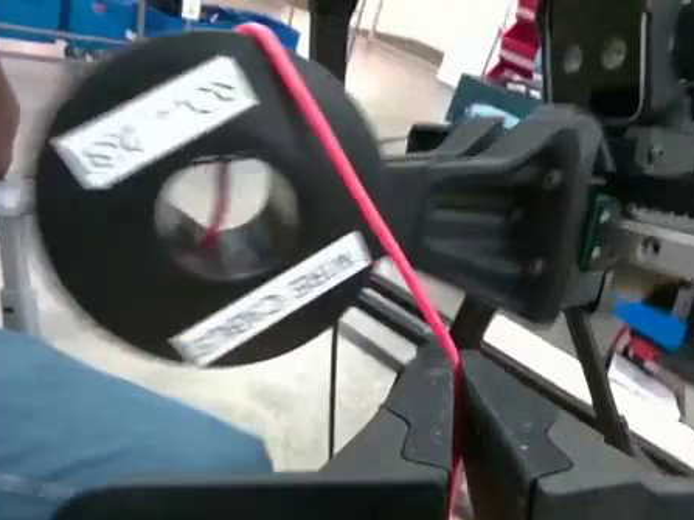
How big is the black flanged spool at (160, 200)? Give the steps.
True size ~ 5.1 cm
Edge pixels: (49, 259), (305, 124)
Size in pixels = sqrt((305 - 49)**2 + (259 - 124)**2) = 289 px
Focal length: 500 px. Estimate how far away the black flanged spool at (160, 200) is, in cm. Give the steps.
Depth = focal length * true size / size in pixels = 500 * 5.1 / 289 = 8.8 cm
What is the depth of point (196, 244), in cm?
10.0
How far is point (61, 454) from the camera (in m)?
0.49
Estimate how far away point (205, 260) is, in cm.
10.0
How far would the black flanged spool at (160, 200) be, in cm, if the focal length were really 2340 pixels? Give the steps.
Depth = focal length * true size / size in pixels = 2340 * 5.1 / 289 = 41.3 cm
